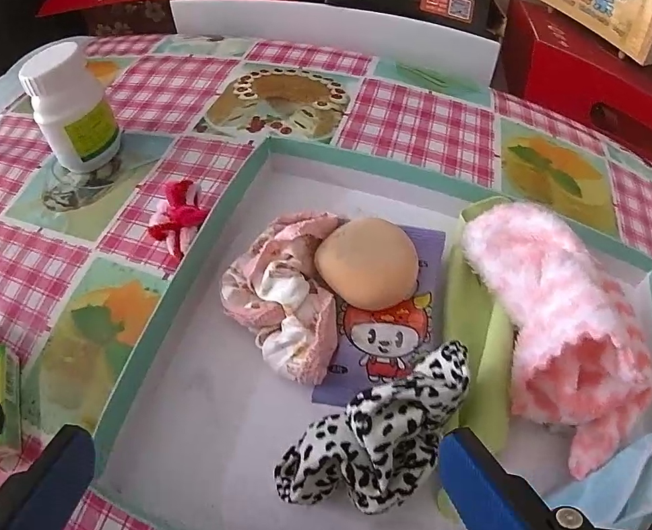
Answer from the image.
Measured point to point, the shallow tray located at x=148, y=345 and the fluffy pink sock located at x=566, y=318 are 18.5 centimetres apart.
The fluffy pink sock located at x=566, y=318 is at a depth of 14.1 centimetres.
The segment joining pixel x=219, y=397 and the spotted fuzzy cloth located at x=380, y=439 has a length of 9.4 centimetres.
The 3D distance between pixel x=462, y=279 and the smooth tan ball located at x=367, y=264 comes to 6.1 centimetres.
The distance from the camera to the smooth tan ball located at x=367, y=264 is 19.8 centimetres.
The vector from pixel x=591, y=391 to pixel x=112, y=254 has a length of 28.2 centimetres.
